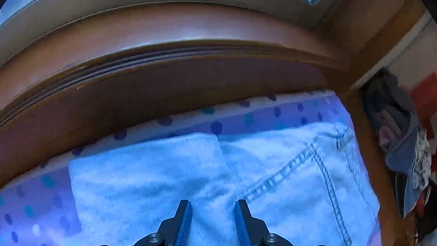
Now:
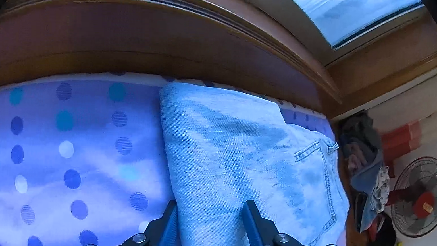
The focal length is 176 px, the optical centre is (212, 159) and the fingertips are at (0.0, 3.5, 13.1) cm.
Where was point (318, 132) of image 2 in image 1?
[315, 125]
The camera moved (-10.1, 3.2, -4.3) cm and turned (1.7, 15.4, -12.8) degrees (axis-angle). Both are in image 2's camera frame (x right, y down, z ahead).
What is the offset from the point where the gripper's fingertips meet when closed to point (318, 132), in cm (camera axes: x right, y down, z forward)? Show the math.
Match in image 1: (315, 125)
Lens distortion: too large to triangulate
Estimated depth ≈ 25.7 cm
Right of the camera ≈ 17.9 cm
Down from the camera ≈ -4.4 cm
From the fingertips = (right, down, depth) − fingertips = (17.9, -4.4, 25.7) − (0.0, 3.5, 13.1) = (17.9, -7.9, 12.6) cm
Between the fingers? no
